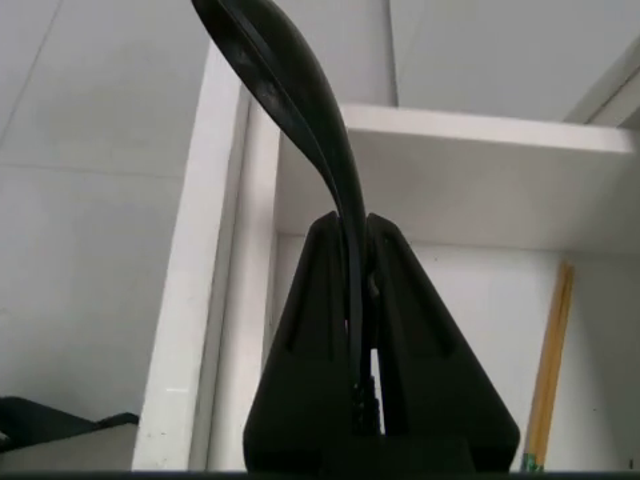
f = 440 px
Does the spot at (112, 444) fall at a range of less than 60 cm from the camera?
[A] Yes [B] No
A
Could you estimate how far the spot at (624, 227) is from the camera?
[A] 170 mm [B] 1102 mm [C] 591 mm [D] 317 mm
D
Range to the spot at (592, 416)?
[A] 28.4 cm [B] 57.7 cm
A
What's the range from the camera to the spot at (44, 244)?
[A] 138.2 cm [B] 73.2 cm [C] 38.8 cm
B
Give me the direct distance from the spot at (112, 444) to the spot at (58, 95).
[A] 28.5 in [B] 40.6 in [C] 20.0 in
A
